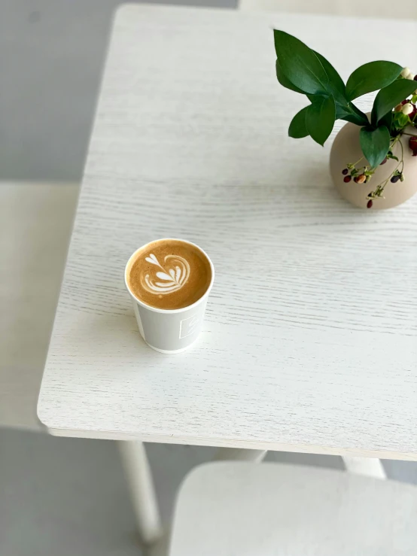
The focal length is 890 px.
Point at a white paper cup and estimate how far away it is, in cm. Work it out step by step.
Position in the image: (169, 320)
Endpoints: (156, 239), (175, 352)
Size in the image = √((175 − 156)² + (352 − 239)²) = 115 px
Physical size ≈ 10.9 cm
Distance = focal length × physical size ÷ size in the image = 890 × 10.9 ÷ 115 = 84.4 cm
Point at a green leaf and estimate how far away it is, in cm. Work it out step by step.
Position in the image: (299, 64)
Endpoints: (274, 29), (322, 92)
Size in the image = √((322 − 274)² + (92 − 29)²) = 79 px
Physical size ≈ 7.5 cm
Distance = focal length × physical size ÷ size in the image = 890 × 7.5 ÷ 79 = 84.5 cm
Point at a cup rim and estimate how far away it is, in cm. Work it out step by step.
Position in the image: (169, 310)
Endpoints: (124, 280), (214, 276)
Size in the image = √((214 − 124)² + (280 − 276)²) = 90 px
Physical size ≈ 8.2 cm
Distance = focal length × physical size ÷ size in the image = 890 × 8.2 ÷ 90 = 81.1 cm
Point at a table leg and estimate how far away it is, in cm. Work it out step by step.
Position in the image: (141, 490)
Endpoints: (129, 440), (153, 542)
Size in the image = √((153 − 129)² + (542 − 440)²) = 105 px
Physical size ≈ 14.0 cm
Distance = focal length × physical size ÷ size in the image = 890 × 14.0 ÷ 105 = 118.7 cm
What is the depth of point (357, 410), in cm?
85.5
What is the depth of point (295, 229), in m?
0.968
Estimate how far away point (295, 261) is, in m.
0.945
